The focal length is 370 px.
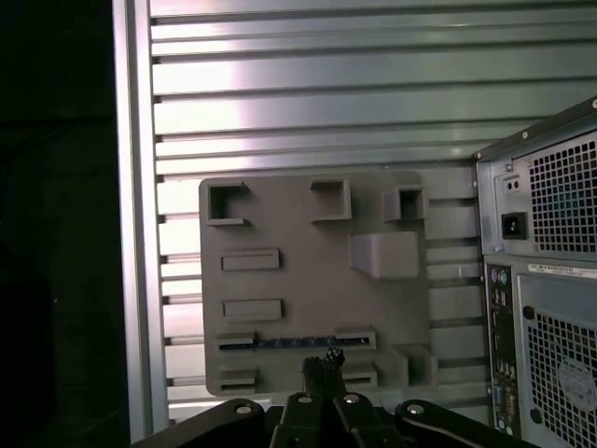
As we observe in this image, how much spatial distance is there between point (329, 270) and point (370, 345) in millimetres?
78

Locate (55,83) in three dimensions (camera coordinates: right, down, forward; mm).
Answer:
(-777, -468, 1175)

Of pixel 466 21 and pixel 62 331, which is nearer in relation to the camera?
pixel 466 21

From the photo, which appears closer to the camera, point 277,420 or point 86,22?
point 277,420

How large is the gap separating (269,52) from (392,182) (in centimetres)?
18.0

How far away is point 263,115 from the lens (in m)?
0.37

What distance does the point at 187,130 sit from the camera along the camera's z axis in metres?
0.37

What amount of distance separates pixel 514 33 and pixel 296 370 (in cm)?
40.4

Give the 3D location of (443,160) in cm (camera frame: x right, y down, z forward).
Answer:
(14.7, -6.9, 36.9)

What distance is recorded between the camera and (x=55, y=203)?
1.17 meters

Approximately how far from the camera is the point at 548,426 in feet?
0.91

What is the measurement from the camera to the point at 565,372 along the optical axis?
256 mm

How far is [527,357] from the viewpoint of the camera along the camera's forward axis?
296 mm

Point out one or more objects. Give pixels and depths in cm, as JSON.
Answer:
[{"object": "grey fixture plate", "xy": [308, 281], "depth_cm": 35.6}]

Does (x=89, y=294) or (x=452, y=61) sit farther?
(x=89, y=294)

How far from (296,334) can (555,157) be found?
0.26 metres

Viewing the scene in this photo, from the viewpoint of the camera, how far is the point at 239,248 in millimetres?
356

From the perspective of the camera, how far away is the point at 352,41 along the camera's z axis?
0.37 m
